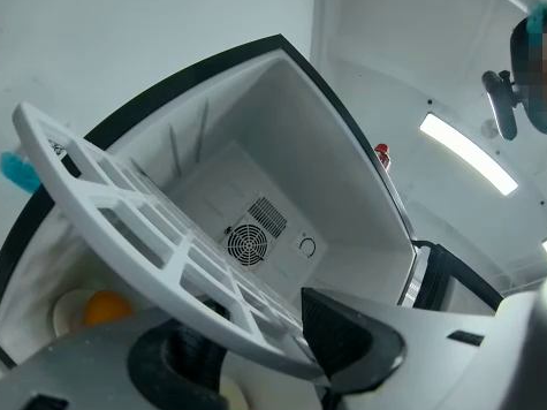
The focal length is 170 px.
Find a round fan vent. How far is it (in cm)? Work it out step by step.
Position in the image: (245, 243)
Endpoints: (247, 225), (247, 265)
Apparent size = 265 − 225 = 40 px
Real size ≈ 7.9 cm
Distance = focal length × real size / apparent size = 170 × 7.9 / 40 = 33.6 cm
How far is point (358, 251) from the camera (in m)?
0.330
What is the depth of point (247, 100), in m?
0.204
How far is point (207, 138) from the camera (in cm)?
22.0
